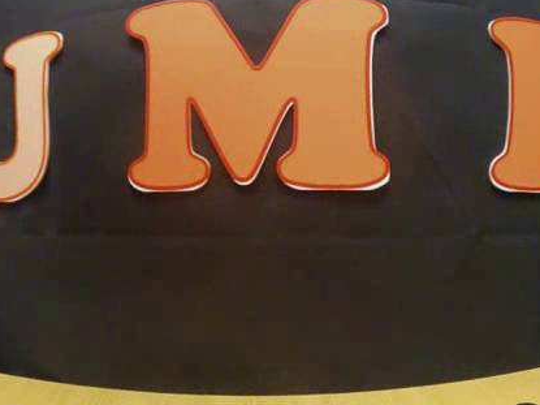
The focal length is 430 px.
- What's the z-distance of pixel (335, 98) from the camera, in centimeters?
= 50.8
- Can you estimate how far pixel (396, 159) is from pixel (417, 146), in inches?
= 1.4
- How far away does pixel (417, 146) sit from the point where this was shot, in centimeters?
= 51.9
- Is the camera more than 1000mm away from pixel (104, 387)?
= nope
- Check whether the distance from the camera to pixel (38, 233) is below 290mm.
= nope
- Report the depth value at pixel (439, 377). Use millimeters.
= 605
